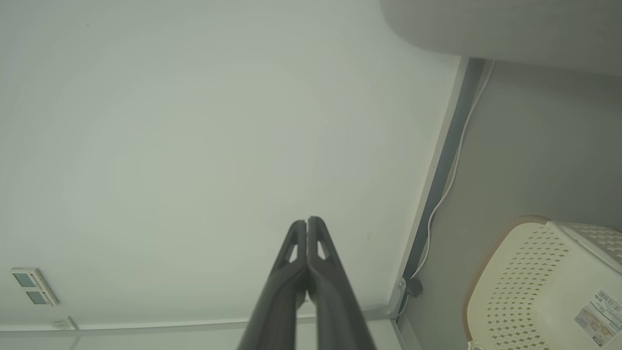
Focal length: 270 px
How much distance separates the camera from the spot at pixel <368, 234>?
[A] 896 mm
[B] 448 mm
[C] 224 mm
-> [A] 896 mm
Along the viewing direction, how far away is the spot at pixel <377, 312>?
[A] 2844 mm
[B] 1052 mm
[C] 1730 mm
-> [B] 1052 mm
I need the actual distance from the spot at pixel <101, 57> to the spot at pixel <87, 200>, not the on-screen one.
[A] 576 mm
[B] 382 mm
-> [B] 382 mm
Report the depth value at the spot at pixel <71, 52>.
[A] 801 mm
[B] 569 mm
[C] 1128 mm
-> [B] 569 mm
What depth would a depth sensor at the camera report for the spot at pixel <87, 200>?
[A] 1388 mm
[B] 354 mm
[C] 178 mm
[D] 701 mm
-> [D] 701 mm
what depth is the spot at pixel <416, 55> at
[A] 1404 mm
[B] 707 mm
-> [B] 707 mm
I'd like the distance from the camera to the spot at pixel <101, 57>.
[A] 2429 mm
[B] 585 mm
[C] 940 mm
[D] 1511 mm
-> [B] 585 mm
